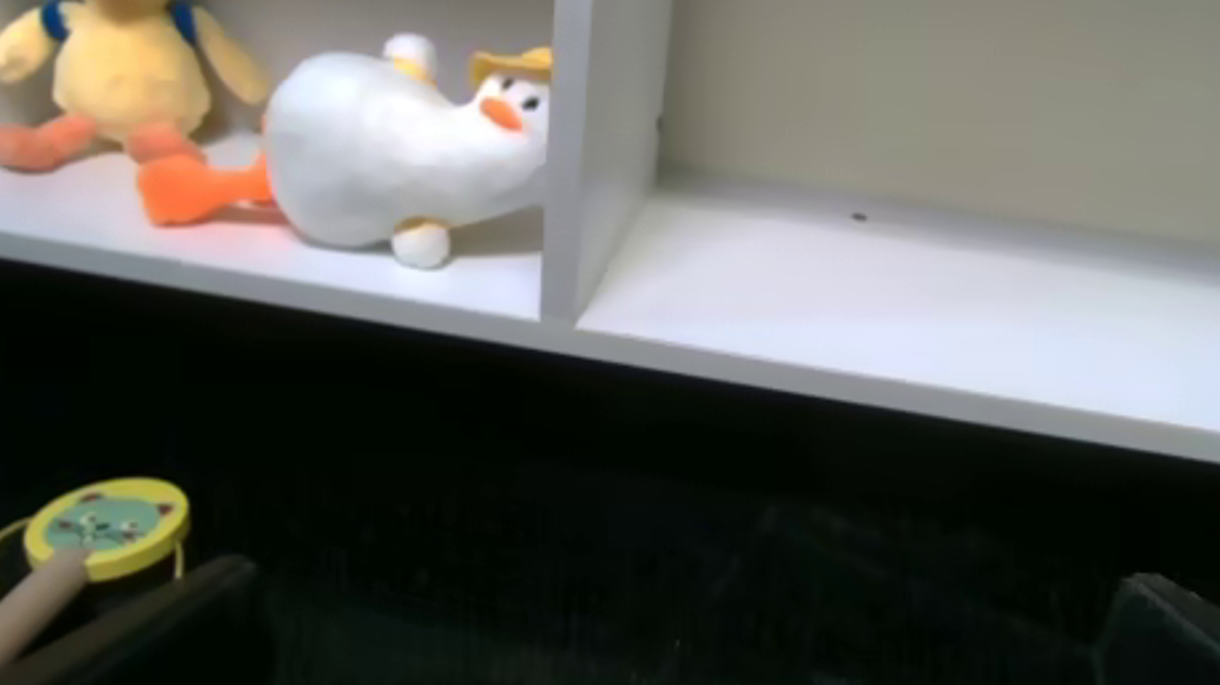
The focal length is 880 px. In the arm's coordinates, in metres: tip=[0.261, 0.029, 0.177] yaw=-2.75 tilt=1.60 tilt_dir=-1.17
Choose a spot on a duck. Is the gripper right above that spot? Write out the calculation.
Duck: pixel (126, 35)
Where the gripper would land: below the image
Offset right in the image ≈ -0.267 m
Offset up in the image ≈ 0.334 m
Image right, in the arm's axes = (cos(yaw), sin(yaw)) = (cos(-2.75), sin(-2.75)) = (-0.924, -0.382)
Image up, in the arm's axes = (-sin(yaw), cos(yaw)) = (0.382, -0.924)
Move = offset right × image right + offset up × image up = -0.267 × (-0.924, -0.382) + 0.334 × (0.382, -0.924) = (0.374, -0.207) m
New position = tip + move = (0.261, 0.029) + (0.374, -0.207) = (0.635, -0.178) m
Distance to move = √(0.374² + (-0.207)²) = 0.427 m
Lined up (within 0.02 m)? 0.427 ≥ 0.02, so no
